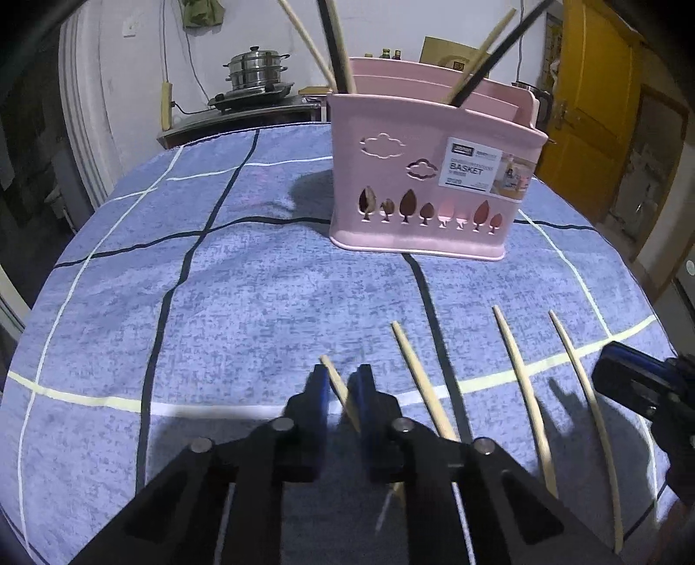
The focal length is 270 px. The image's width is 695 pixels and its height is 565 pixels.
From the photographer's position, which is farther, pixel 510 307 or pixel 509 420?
pixel 510 307

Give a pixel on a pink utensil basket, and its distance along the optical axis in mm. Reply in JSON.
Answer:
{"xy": [426, 183], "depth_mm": 152}

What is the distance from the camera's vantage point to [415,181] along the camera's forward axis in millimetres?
152

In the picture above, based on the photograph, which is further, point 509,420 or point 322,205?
point 322,205

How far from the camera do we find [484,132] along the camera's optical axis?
0.12 metres

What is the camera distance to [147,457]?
9.0cm

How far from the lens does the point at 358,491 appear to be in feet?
0.30

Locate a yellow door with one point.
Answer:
(595, 100)

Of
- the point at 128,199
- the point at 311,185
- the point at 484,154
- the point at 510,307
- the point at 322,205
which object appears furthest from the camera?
the point at 128,199

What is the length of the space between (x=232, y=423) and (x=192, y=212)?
213 mm

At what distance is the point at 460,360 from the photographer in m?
0.13

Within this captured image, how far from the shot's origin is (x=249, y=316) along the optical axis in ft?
0.48

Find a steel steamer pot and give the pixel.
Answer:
(256,72)

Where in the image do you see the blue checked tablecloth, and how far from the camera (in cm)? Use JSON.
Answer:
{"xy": [243, 278], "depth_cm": 16.4}

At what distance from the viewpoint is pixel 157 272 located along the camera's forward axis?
168 mm

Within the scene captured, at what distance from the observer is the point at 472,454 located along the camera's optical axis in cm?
6.1

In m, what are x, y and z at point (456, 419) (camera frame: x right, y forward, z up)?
(0.054, 0.112, -0.056)

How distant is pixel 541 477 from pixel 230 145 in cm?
53.3

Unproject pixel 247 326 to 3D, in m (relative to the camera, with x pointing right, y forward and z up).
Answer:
(-0.054, 0.142, -0.012)

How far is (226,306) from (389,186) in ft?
0.41

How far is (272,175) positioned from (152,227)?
146mm
